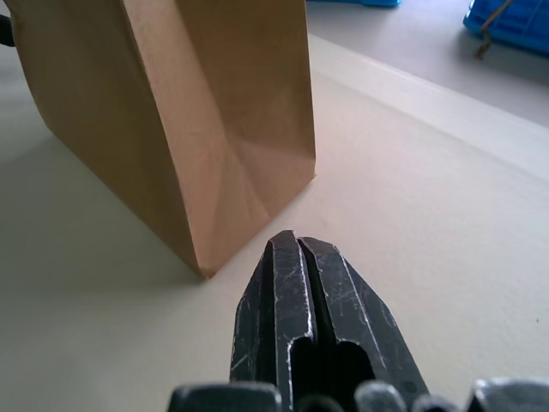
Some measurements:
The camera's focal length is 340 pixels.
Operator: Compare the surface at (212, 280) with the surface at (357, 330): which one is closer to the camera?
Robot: The surface at (357, 330).
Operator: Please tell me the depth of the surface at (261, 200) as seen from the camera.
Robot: Roughly 17.6 cm.
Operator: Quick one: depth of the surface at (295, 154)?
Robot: Roughly 18.3 cm.
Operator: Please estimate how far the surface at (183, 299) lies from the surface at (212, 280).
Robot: Roughly 1.6 cm.
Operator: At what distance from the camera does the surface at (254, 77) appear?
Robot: Roughly 14.9 cm.
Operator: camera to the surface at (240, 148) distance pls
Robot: Roughly 15.6 cm.
